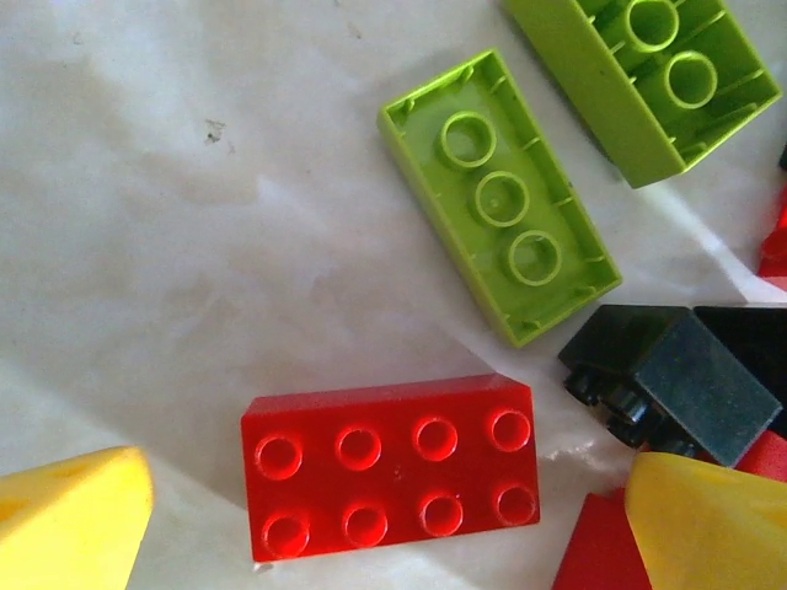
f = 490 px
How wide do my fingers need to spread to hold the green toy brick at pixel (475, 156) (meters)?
0.032 meters.
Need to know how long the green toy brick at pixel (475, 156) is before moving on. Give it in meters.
0.062 meters.
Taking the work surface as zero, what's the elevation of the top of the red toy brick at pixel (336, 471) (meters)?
0.023 meters.
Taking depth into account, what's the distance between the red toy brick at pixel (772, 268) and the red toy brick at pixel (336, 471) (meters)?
0.128 meters.
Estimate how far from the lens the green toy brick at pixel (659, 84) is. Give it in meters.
0.109 meters.
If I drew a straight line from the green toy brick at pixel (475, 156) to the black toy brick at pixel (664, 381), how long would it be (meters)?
0.065 meters.
